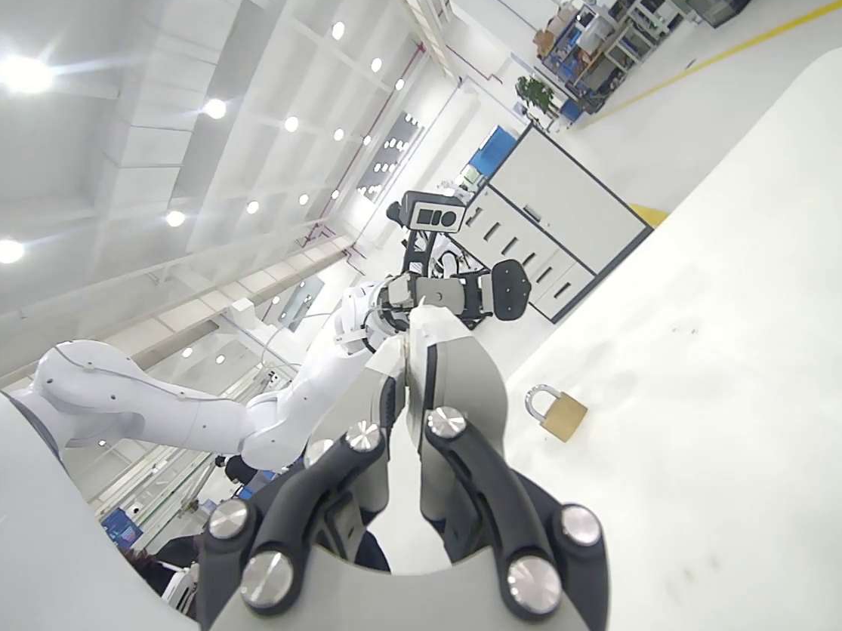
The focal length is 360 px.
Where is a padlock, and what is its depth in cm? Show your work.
Location: (567, 412)
Opposite edges: (541, 425), (565, 392)
Apparent span = sqrt((565 - 541)^2 + (425 - 392)^2) = 41 px
Real span ≈ 4.3 cm
Distance = focal length * real span / apparent span = 360 * 4.3 / 41 = 37.8 cm
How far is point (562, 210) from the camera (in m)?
2.239
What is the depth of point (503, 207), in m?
2.270
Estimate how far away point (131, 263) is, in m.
3.960
